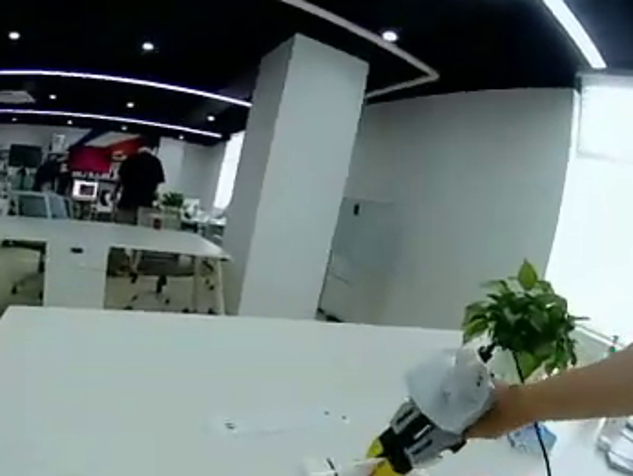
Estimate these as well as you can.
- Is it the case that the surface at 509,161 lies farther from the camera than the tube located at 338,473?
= yes
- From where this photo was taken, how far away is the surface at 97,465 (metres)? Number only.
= 0.37
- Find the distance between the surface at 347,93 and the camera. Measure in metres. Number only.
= 3.01
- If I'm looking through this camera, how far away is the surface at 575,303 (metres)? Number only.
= 2.04
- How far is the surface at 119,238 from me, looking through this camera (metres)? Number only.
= 2.35
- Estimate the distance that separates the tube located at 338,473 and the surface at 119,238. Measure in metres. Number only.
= 2.42
